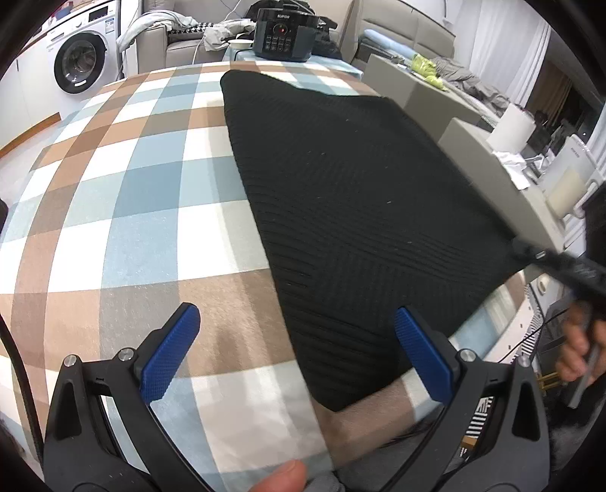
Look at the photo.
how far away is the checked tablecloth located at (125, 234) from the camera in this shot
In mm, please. Around 143 millimetres.
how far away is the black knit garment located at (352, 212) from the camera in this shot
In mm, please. Around 170 millimetres.
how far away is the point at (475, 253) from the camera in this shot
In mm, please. Around 177 millimetres.
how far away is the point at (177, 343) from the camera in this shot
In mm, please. Around 82 millimetres.
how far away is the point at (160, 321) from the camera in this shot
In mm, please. Around 118 millimetres.
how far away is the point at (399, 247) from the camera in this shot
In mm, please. Around 160 millimetres.
